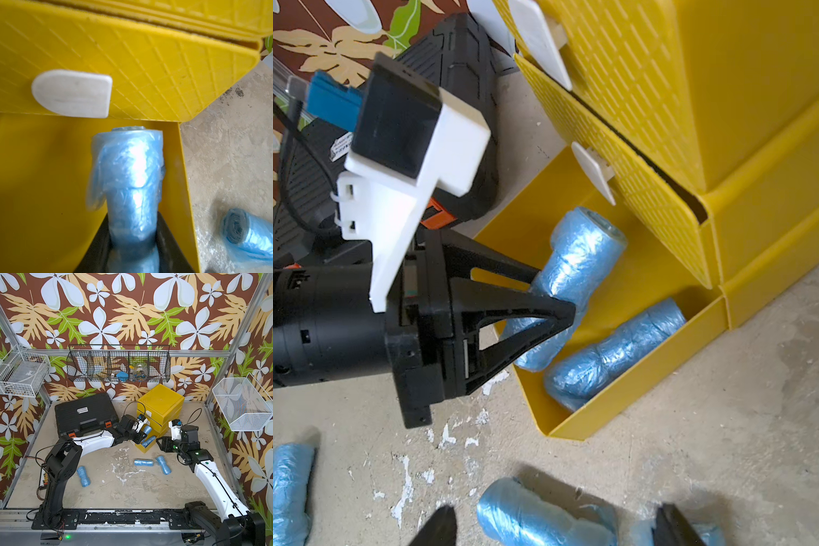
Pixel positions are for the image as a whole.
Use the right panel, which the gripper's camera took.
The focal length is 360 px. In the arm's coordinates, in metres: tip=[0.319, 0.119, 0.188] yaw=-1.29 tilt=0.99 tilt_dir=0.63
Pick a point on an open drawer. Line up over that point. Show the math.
Open drawer: pixel (631, 397)
Where the gripper would land: (678, 513)
Gap right in the image ~ -0.020 m
Gap up in the image ~ 0.069 m
Image right, in the arm's axes = (cos(yaw), sin(yaw)) = (cos(-1.29), sin(-1.29)) = (0.277, -0.961)
Image up, in the arm's axes = (-sin(yaw), cos(yaw)) = (0.961, 0.277)
Move = gap right * image right + gap up * image up = -0.020 * (0.277, -0.961) + 0.069 * (0.961, 0.277) = (0.061, 0.038) m
Target = tip + move = (0.319, 0.119) + (0.061, 0.038) = (0.380, 0.157) m
Distance to move = sqrt(0.061**2 + 0.038**2) = 0.072 m
Lined up to begin with (within 0.02 m)? 0.072 >= 0.02, so no
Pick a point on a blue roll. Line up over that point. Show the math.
Blue roll: pixel (588, 244)
Where the gripper would land: (678, 513)
Gap right in the image ~ -0.011 m
Gap up in the image ~ 0.127 m
Image right, in the arm's axes = (cos(yaw), sin(yaw)) = (cos(-1.29), sin(-1.29)) = (0.277, -0.961)
Image up, in the arm's axes = (-sin(yaw), cos(yaw)) = (0.961, 0.277)
Move = gap right * image right + gap up * image up = -0.011 * (0.277, -0.961) + 0.127 * (0.961, 0.277) = (0.119, 0.046) m
Target = tip + move = (0.319, 0.119) + (0.119, 0.046) = (0.438, 0.165) m
Distance to move = sqrt(0.119**2 + 0.046**2) = 0.128 m
Lined up to begin with (within 0.02 m)? 0.128 >= 0.02, so no
